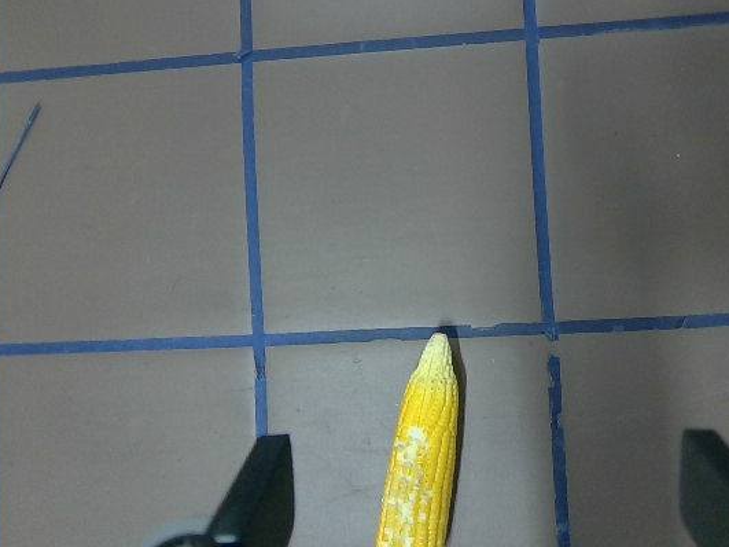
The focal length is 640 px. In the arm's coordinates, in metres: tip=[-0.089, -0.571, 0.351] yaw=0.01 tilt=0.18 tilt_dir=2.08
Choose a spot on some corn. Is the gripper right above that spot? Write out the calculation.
Corn: pixel (415, 518)
Spot straight below the gripper: (487, 314)
Gap right in the image ≈ -0.056 m
Gap up in the image ≈ -0.145 m
Image right, in the arm's axes = (cos(yaw), sin(yaw)) = (cos(0.01), sin(0.01)) = (1.000, 0.010)
Image up, in the arm's axes = (-sin(yaw), cos(yaw)) = (-0.010, 1.000)
Move = gap right × image right + gap up × image up = -0.056 × (1.000, 0.010) + (-0.145) × (-0.010, 1.000) = (-0.055, -0.146) m
Goal = tip + move = (-0.089, -0.571) + (-0.055, -0.146) = (-0.144, -0.717) m
Length of the move = √((-0.055)² + (-0.146)²) = 0.156 m
Lined up (within 0.02 m)? 0.156 ≥ 0.02, so no
